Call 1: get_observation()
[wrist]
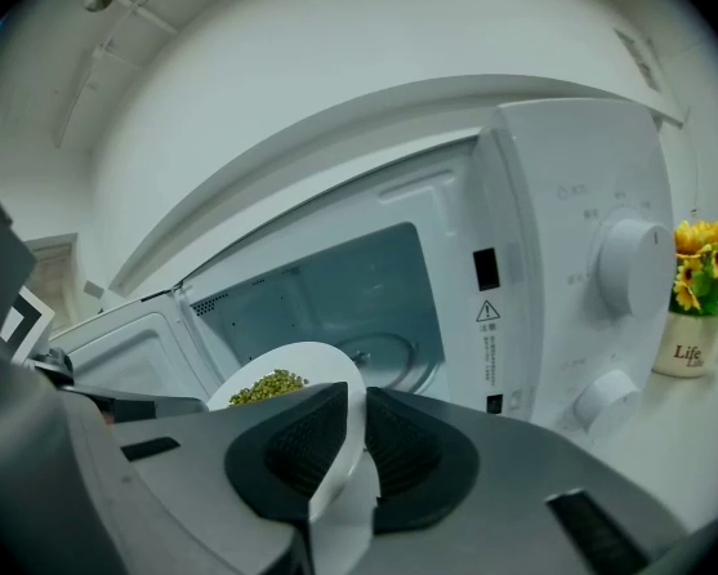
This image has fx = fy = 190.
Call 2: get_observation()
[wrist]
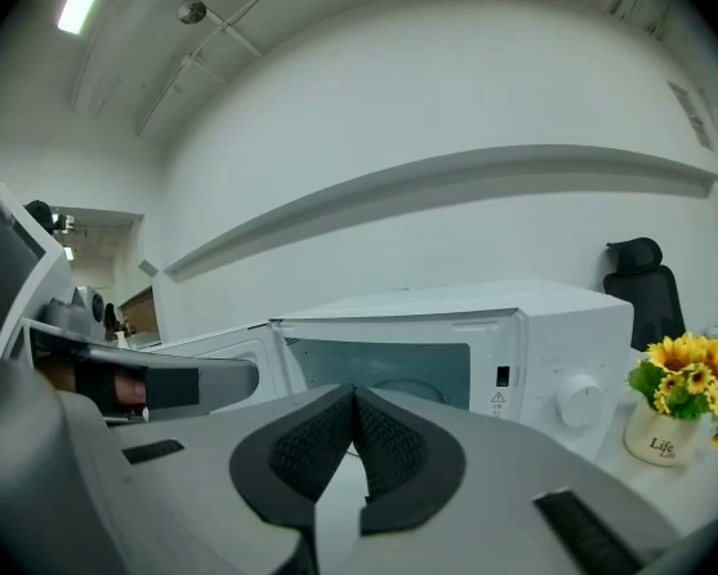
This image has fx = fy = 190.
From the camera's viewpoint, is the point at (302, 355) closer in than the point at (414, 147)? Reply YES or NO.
YES
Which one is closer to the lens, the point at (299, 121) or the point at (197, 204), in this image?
point at (299, 121)
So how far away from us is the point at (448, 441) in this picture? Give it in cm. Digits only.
4.9
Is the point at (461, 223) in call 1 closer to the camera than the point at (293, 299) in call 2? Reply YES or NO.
YES
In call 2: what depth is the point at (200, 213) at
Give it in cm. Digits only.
117.7
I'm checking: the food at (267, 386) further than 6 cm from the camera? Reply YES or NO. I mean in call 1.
YES
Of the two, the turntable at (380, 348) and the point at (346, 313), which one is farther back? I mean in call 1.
point at (346, 313)
